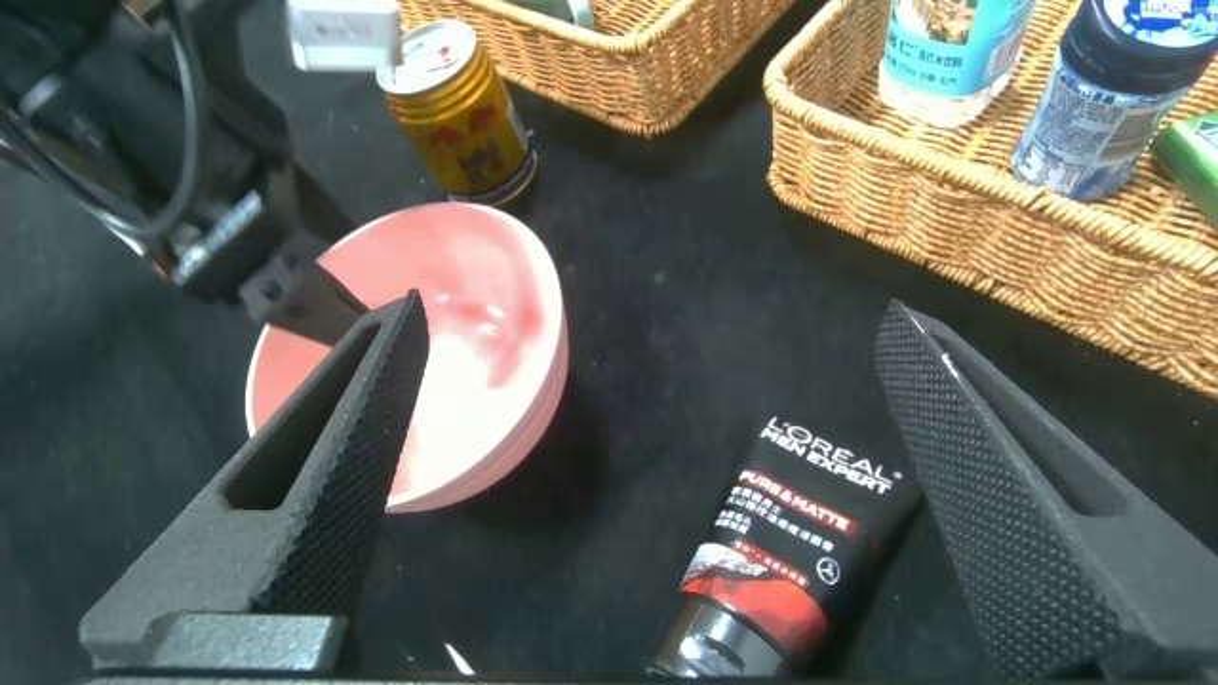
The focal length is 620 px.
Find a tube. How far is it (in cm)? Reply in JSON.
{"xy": [819, 505], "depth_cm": 24.2}
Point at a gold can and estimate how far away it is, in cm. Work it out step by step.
Location: (446, 92)
Edge pixels: (413, 142), (505, 88)
Size in the image = √((505 - 413)² + (142 - 88)²) = 107 px
Real size ≈ 6.1 cm
Distance from the camera = focal length × real size / size in the image = 620 × 6.1 / 107 = 35.3 cm
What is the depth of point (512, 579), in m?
0.278
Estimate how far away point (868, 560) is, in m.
0.233
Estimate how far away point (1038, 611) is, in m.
0.075
